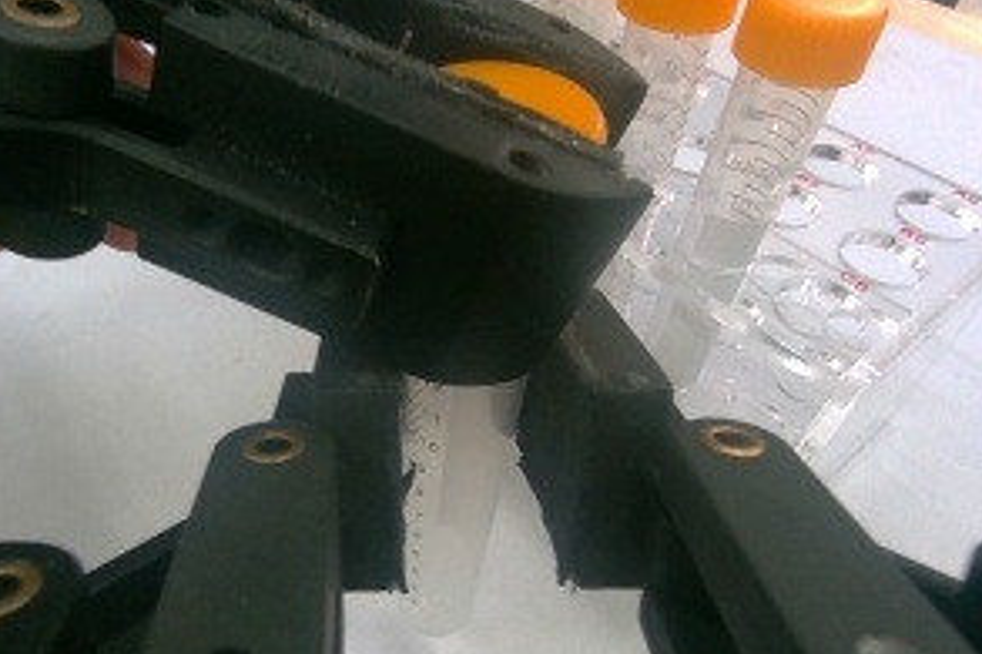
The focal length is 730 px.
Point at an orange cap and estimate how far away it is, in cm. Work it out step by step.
Pixel: (816, 15)
Edges: (746, 6), (873, 49)
Span in pixels = sqrt((873 - 746)^2 + (49 - 6)^2) = 134 px
True span ≈ 2.0 cm
Distance from the camera = focal length * true span / span in pixels = 730 * 2.0 / 134 = 10.9 cm
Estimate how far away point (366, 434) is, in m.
0.082
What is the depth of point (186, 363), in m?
0.222
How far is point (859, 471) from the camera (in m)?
0.198
